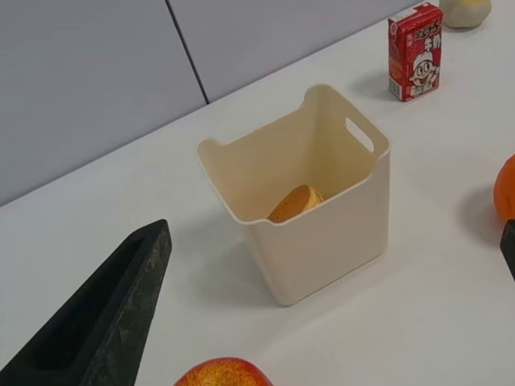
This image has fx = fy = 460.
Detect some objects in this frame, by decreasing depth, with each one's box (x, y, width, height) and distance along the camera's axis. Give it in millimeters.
red juice box: [388, 3, 55, 98]; 448 mm
beige plastic basket: [198, 85, 192, 220]; 390 mm
orange fruit: [268, 184, 56, 39]; 378 mm

